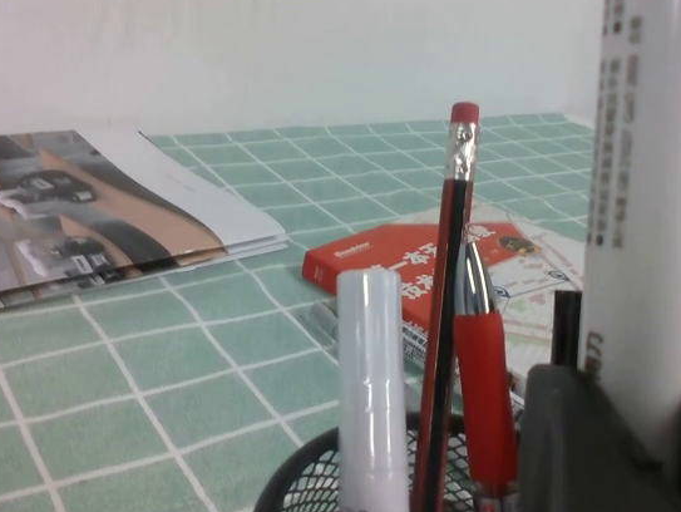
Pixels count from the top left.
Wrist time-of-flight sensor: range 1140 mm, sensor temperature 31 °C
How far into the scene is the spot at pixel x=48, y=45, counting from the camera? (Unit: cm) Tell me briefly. About 51.5 centimeters from the camera.
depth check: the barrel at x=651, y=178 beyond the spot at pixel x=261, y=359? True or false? false
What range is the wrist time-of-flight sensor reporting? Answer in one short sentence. The sensor reports a range of 1140 mm.
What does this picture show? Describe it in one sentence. Pens and a pencil stand in a black mesh holder in front of a table with a green checked cloth, on which lie a red-and-white printed item and a magazine or brochure.
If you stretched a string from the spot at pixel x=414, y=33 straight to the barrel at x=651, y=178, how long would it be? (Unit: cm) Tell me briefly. roughly 61.7 centimeters
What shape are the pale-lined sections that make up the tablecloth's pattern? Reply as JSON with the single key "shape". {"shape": "square"}
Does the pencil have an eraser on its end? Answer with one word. Yes
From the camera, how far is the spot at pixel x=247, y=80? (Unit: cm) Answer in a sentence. The depth is 61.3 centimeters.
